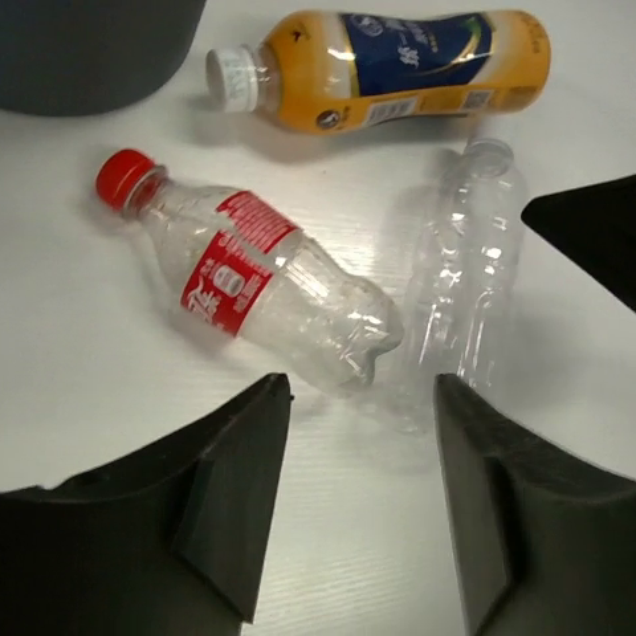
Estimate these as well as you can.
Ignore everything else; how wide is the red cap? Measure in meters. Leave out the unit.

0.017

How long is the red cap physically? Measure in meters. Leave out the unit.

0.026

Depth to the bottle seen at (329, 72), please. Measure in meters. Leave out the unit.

0.256

